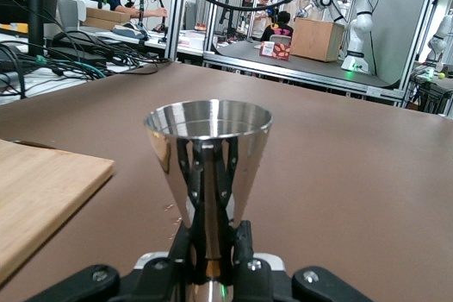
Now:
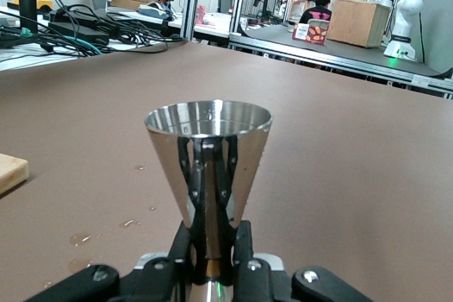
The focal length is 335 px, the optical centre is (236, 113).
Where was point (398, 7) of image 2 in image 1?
[351, 26]
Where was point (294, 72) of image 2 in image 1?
[266, 87]
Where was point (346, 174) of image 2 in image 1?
[325, 165]
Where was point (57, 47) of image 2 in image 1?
[66, 71]
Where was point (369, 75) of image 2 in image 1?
[330, 87]
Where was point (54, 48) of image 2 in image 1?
[64, 73]
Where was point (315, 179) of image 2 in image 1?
[304, 168]
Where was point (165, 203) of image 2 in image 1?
hidden
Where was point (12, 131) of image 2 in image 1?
[78, 142]
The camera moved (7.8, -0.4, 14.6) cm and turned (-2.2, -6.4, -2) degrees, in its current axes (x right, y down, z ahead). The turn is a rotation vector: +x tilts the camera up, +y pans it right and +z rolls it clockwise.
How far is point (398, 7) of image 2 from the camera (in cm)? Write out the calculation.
Match in image 1: (351, 26)
Lens distortion: small
With the camera's turn undone = (351, 26) rotated by (2.2, 6.4, 2) degrees = (400, 13)
Parallax in y = 13 − 7 = 6 px, too small to triangulate
Estimated depth ≈ 228.5 cm
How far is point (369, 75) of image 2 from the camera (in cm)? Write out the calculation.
Match in image 1: (330, 87)
Lens distortion: small
With the camera's turn undone = (330, 87) rotated by (2.2, 6.4, 2) degrees = (373, 77)
Parallax in x = 373 − 369 = 4 px, too small to triangulate
Estimated depth ≈ 173.8 cm
